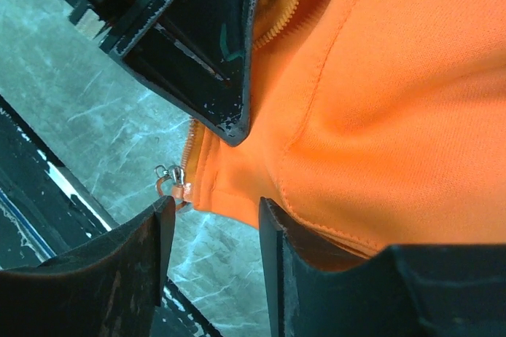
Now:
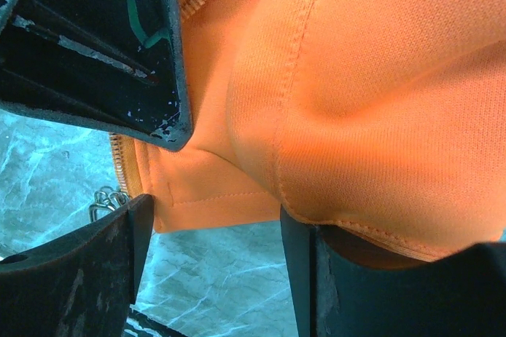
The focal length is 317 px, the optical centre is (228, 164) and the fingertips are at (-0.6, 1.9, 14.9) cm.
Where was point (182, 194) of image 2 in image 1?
[223, 184]
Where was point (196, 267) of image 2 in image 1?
[227, 255]
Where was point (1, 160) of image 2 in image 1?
[114, 135]
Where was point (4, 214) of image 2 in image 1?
[104, 175]
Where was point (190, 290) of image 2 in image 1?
[218, 275]
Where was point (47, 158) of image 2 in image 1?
[144, 140]
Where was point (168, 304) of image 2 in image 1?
[197, 282]
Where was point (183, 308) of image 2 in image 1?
[208, 290]
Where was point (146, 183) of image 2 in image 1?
[201, 167]
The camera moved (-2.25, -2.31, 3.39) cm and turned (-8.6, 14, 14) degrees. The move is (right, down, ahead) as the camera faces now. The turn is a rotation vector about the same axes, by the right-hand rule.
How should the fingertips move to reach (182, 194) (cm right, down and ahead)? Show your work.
In image 1: (223, 184)
Lens distortion: small
With the camera's turn undone = (223, 184) rotated by (8.6, -14, -14) degrees = (144, 147)
Disparity in y = 147 - 194 = -47 px
Pixels from centre = 147 - 164 = -17 px
Depth = (focal length * move down - pixels from centre * move ahead) / disparity = (317 * (-2.31) - (-17) * 3.39) / (-47) = (-732.27 - (-57.63)) / (-47) = -674.64 / (-47) = 14.4 cm
Right of the camera = (x - centre x) * depth / focal length = (182 - 228) * 14.4 / 317 = -2.1 cm
Down from the camera = (y - centre y) * depth / focal length = (194 - 164) * 14.4 / 317 = 1.4 cm
From the fingertips = (right, down, depth) - fingertips = (-2.1, 1.4, 14.4) - (-0.6, 1.9, 14.9) = (-1.5, -0.5, -0.5) cm
Would closing now pinch that exact spot? yes
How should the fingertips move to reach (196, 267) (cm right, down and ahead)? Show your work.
In image 1: (227, 255)
Lens distortion: small
With the camera's turn undone = (227, 255) rotated by (8.6, -14, -14) degrees = (166, 214)
Disparity in y = 214 - 267 = -53 px
Pixels from centre = 214 - 164 = 50 px
Depth = (focal length * move down - pixels from centre * move ahead) / disparity = (317 * (-2.31) - 50 * 3.39) / (-53) = (-732.27 - 169.5) / (-53) = -901.77 / (-53) = 17.0 cm
Right of the camera = (x - centre x) * depth / focal length = (196 - 228) * 17.0 / 317 = -1.7 cm
Down from the camera = (y - centre y) * depth / focal length = (267 - 164) * 17.0 / 317 = 5.5 cm
From the fingertips = (right, down, depth) - fingertips = (-1.7, 5.5, 17.0) - (-0.6, 1.9, 14.9) = (-1.1, 3.6, 2.1) cm
Would closing now pinch that exact spot? no
